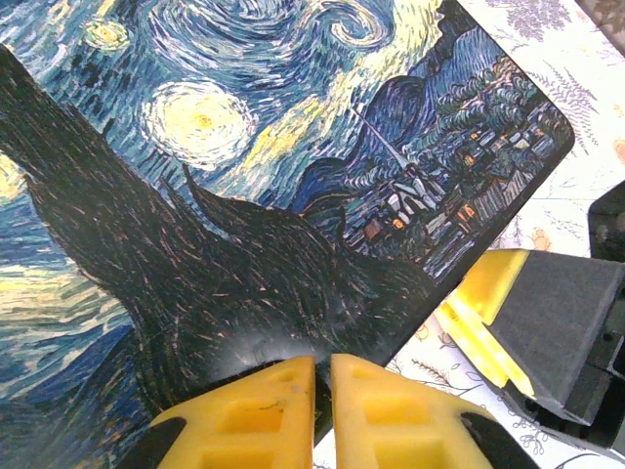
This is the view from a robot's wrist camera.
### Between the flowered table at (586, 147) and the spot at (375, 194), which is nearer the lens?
the spot at (375, 194)

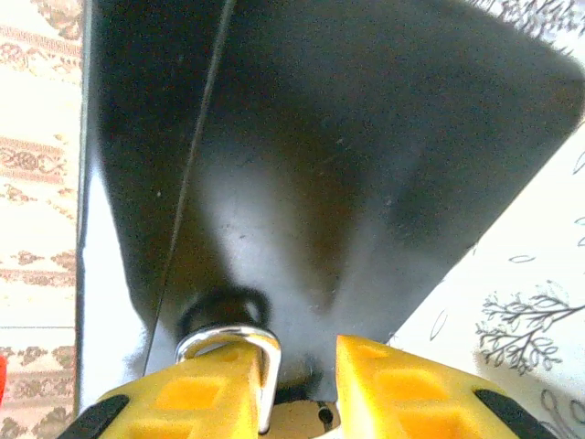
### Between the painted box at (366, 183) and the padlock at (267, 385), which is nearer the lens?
the painted box

